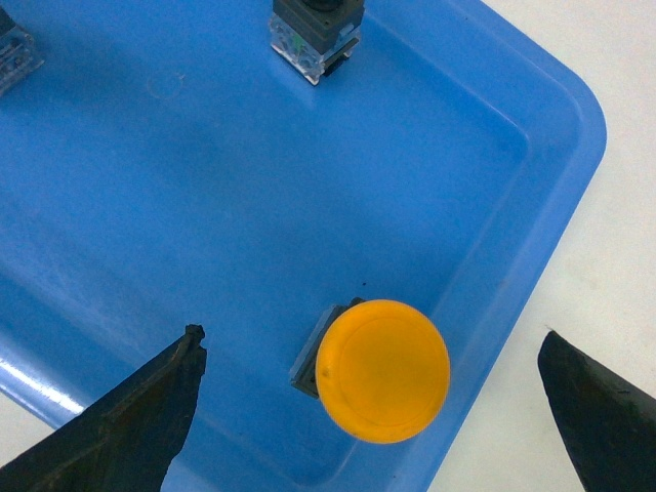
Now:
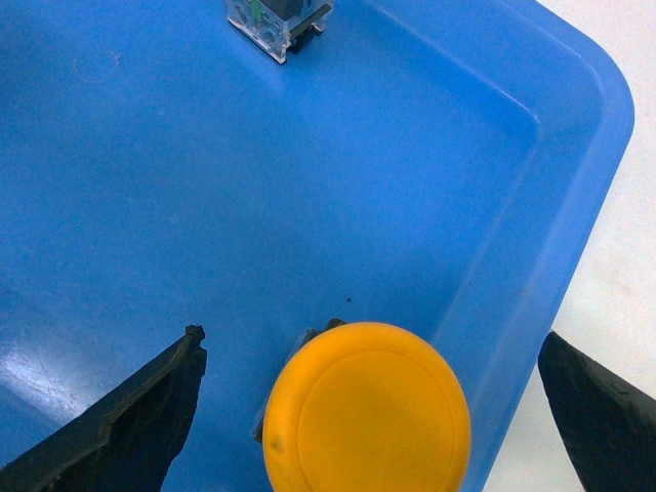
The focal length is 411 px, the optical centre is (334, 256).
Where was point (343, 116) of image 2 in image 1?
[365, 131]
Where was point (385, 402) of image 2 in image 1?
[395, 351]
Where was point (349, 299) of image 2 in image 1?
[364, 283]
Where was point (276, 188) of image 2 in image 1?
[308, 190]
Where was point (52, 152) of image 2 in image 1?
[132, 156]
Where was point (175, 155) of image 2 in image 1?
[228, 161]
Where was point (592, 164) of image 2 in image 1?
[568, 181]
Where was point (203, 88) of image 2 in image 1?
[250, 105]
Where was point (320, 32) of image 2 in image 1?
[348, 57]
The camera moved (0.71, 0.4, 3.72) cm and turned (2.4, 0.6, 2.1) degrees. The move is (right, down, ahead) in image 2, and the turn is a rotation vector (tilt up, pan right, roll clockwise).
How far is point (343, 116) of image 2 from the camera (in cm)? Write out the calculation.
Same point in image 1: (365, 131)
Lens distortion: small
With the camera's turn undone = (365, 131) rotated by (-2.4, -0.6, -2.1) degrees = (356, 149)
Disparity in y = 149 - 116 = 33 px
Pixels from centre = 149 - 256 = -107 px
Depth = (focal length * move down - pixels from centre * move ahead) / disparity = (411 * 0.4 - (-107) * 3.72) / 33 = (164.4 - (-398.04)) / 33 = 562.44 / 33 = 17.0 cm
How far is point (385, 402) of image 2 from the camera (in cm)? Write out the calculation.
Same point in image 1: (395, 351)
Lens distortion: small
With the camera's turn undone = (395, 351) rotated by (-2.4, -0.6, -2.1) degrees = (395, 367)
Disparity in y = 367 - 402 = -35 px
Pixels from centre = 367 - 256 = 111 px
Depth = (focal length * move down - pixels from centre * move ahead) / disparity = (411 * 0.4 - 111 * 3.72) / (-35) = (164.4 - 412.92) / (-35) = -248.52 / (-35) = 7.1 cm
